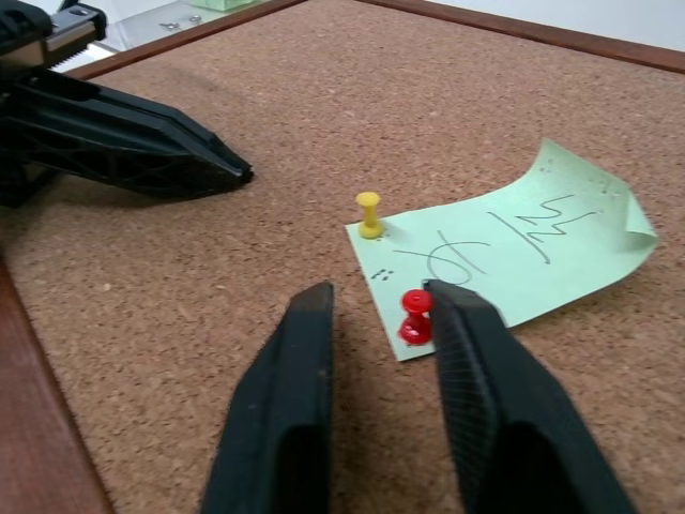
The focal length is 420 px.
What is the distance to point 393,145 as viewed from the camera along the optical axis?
164 millimetres

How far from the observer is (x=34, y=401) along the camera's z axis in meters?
0.10

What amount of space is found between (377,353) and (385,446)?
0.071 feet

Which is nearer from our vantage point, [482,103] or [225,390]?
[225,390]

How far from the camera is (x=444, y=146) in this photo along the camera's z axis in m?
0.16

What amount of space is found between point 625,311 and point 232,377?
98 millimetres

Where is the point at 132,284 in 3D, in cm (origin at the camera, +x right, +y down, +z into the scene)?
(-6.0, 0.8, 12.5)

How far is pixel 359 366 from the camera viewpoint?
0.10 m

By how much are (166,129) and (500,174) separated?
0.373 ft

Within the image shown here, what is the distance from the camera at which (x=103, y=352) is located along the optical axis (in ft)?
0.36

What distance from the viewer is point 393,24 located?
0.850 ft

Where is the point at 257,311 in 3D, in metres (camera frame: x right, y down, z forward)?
(-0.021, 0.015, 0.114)

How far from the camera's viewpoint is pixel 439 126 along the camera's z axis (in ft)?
0.56

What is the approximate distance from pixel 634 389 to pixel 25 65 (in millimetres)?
196

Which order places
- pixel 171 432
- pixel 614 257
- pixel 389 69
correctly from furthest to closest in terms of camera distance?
pixel 389 69 → pixel 614 257 → pixel 171 432

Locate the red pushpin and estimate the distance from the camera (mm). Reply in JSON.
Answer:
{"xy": [414, 316], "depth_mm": 98}

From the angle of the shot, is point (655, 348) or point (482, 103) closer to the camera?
point (655, 348)

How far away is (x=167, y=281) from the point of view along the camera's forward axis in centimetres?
12.4
